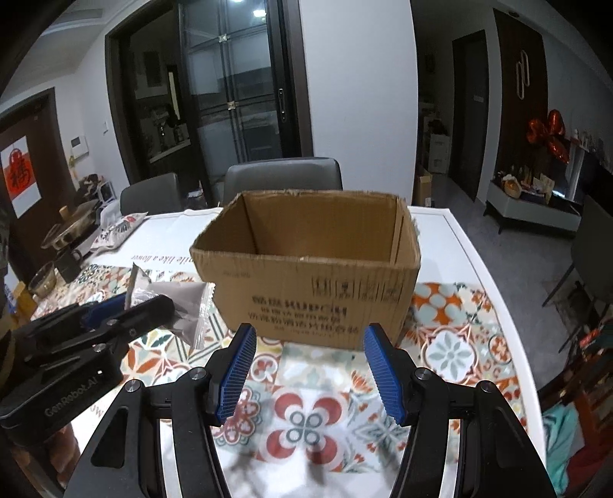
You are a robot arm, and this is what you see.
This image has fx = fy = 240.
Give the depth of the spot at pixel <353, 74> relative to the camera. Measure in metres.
Depth: 0.920 metres.
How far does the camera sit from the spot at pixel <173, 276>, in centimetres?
Close to 44.1 centimetres.
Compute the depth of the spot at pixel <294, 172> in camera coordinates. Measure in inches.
Maybe 25.7 inches.
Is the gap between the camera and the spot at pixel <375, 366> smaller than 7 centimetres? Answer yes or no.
No.
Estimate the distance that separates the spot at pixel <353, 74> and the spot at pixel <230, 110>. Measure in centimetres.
They're about 78.6 centimetres apart.
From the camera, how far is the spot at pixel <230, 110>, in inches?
It's roughly 47.8 inches from the lens.
